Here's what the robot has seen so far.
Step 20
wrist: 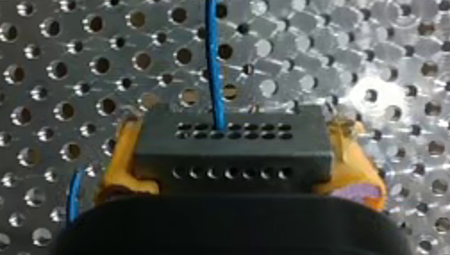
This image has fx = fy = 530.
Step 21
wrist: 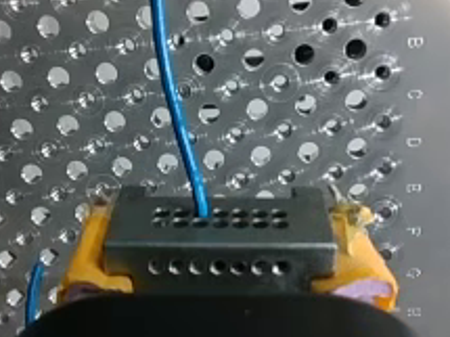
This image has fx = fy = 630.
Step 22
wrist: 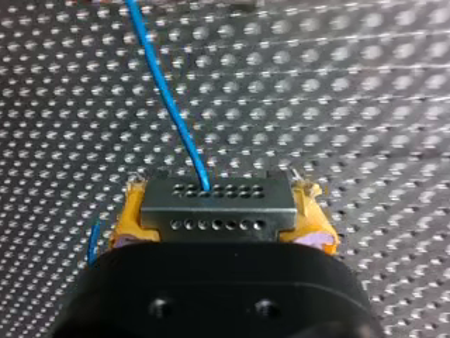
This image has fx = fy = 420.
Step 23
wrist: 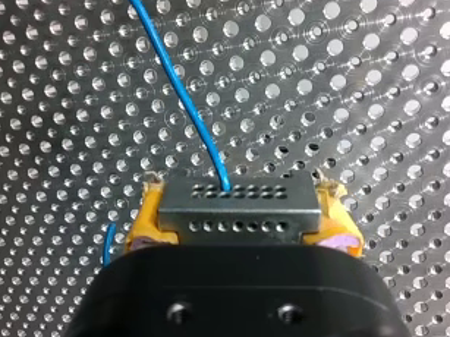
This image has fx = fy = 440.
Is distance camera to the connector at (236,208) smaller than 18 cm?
Yes.

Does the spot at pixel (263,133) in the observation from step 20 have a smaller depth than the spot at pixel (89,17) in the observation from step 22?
Yes.

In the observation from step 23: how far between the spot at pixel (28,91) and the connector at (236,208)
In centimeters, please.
26.8 cm.

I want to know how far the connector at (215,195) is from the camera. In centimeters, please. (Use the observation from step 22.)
12.2 cm.

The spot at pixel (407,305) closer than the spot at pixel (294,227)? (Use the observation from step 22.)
No.

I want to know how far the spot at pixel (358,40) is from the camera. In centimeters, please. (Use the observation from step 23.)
25.0 cm.

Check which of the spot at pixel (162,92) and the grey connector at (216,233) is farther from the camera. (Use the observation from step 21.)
The spot at pixel (162,92).

